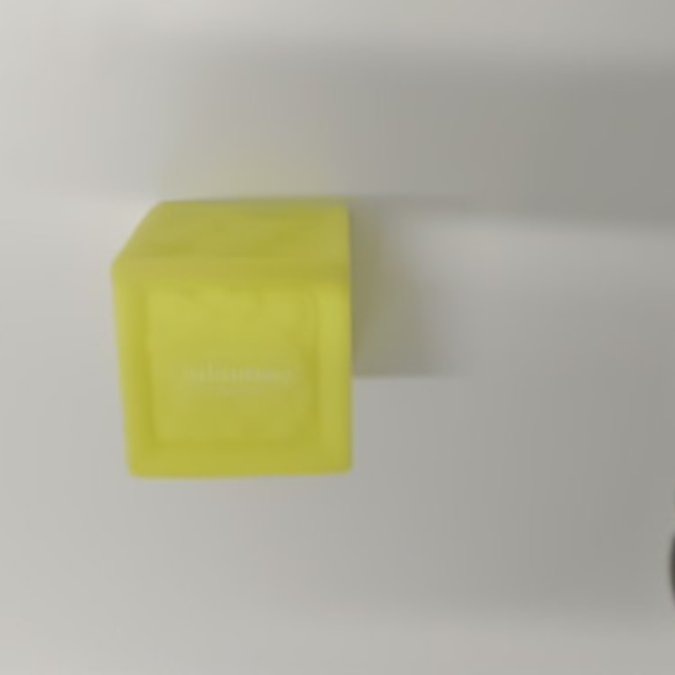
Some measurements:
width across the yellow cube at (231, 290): 5.2cm
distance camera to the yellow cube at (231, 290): 20.1cm
